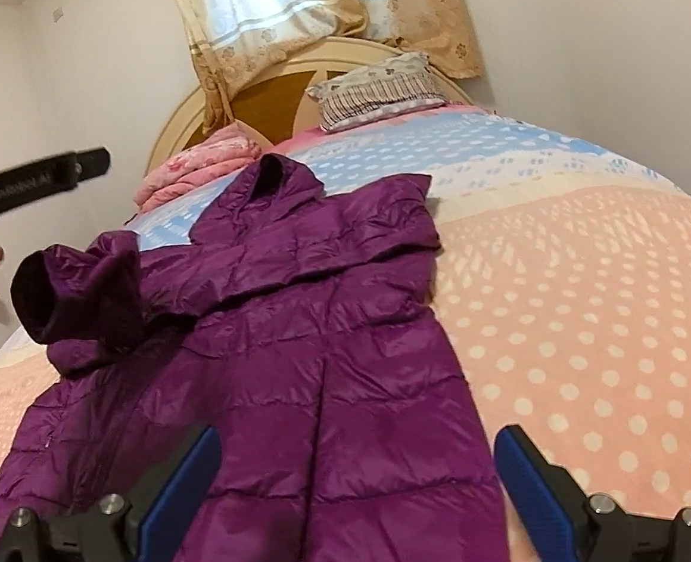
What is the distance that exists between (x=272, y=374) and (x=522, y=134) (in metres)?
0.718

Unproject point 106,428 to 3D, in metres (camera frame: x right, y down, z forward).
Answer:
(-0.174, 0.100, 0.207)

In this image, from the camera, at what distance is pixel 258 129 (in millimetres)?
1771

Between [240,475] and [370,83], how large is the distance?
168.1cm

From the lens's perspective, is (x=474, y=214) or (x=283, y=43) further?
(x=283, y=43)

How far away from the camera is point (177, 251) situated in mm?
492

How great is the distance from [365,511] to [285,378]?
0.093 m

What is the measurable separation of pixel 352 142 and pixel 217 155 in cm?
66.8

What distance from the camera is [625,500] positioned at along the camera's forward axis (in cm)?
9.0

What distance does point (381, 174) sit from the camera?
61.5cm

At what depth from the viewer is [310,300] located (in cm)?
25.2

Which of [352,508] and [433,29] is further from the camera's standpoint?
[433,29]

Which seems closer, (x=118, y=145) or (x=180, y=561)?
(x=180, y=561)

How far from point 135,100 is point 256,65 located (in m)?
0.771

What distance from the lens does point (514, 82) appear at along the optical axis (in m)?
1.599

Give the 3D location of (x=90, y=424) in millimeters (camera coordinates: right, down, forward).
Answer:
(-199, 103, 217)

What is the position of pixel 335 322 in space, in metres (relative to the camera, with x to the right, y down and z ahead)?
(-0.006, 0.026, 0.225)

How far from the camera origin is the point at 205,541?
11.5 centimetres

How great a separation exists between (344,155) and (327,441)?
2.635 feet

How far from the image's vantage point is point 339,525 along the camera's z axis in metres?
0.117

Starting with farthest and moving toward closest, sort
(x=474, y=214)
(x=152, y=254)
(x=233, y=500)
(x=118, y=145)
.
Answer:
1. (x=118, y=145)
2. (x=152, y=254)
3. (x=474, y=214)
4. (x=233, y=500)

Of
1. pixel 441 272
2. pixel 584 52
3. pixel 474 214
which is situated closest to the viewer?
pixel 441 272

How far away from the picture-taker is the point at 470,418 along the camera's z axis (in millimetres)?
145
